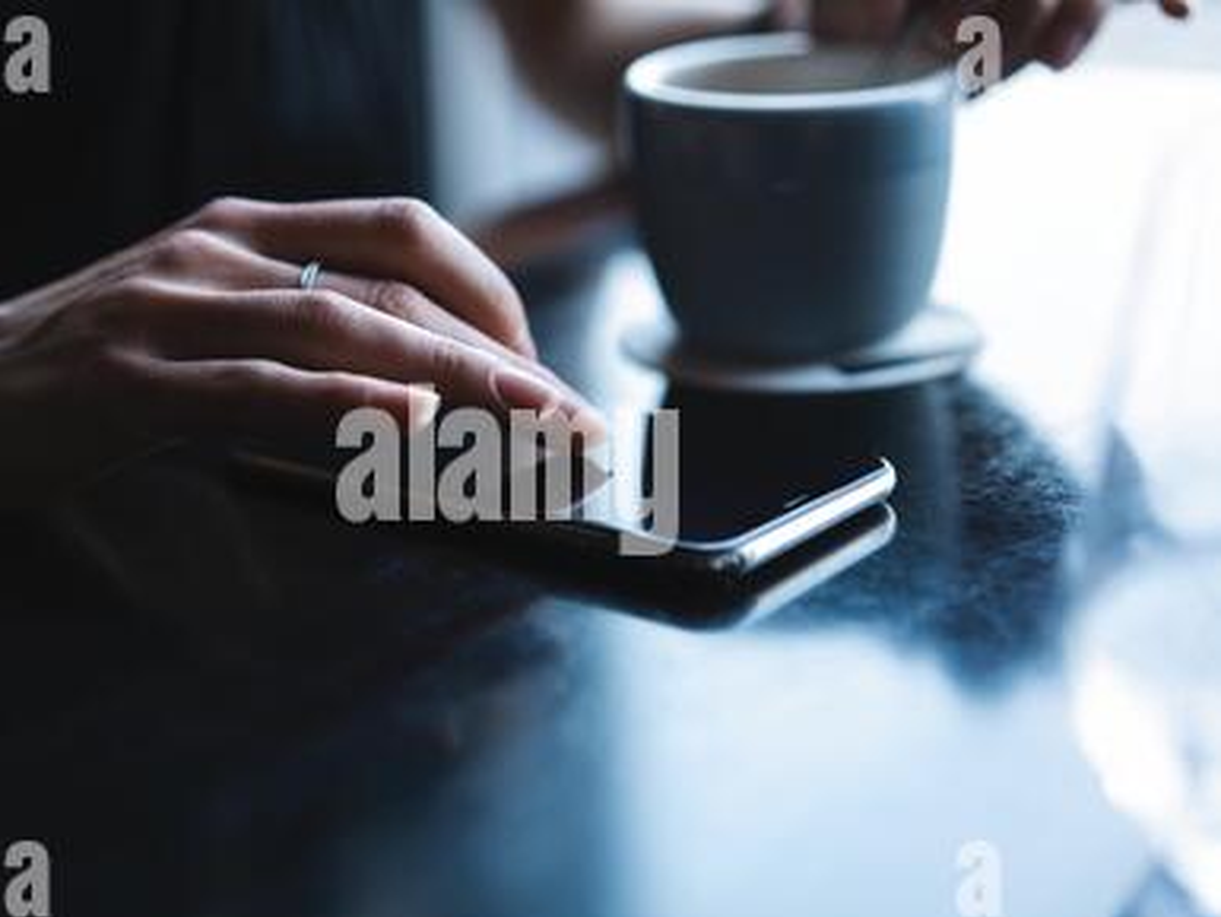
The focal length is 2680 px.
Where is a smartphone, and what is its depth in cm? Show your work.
Pixel: (629, 490)
Endpoints: (236, 458), (889, 496)
Size in pixels = √((889 − 236)² + (496 − 458)²) = 654 px
Physical size ≈ 13.5 cm
Distance = focal length × physical size ÷ size in pixels = 2680 × 13.5 ÷ 654 = 55.3 cm
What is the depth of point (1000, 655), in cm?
50.4
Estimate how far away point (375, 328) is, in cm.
56.2
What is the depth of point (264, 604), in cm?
53.2
